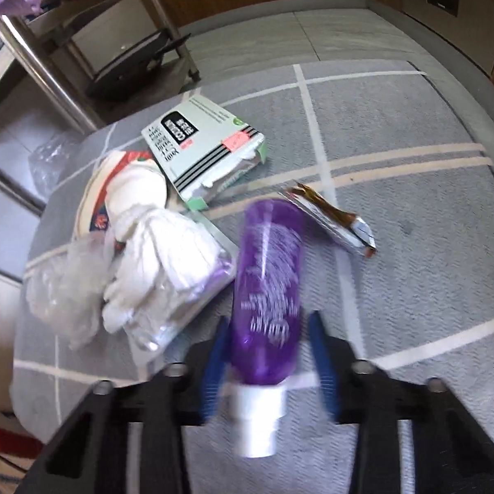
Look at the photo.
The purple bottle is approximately 1.2 inches in width.
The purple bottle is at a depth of 4.0 inches.
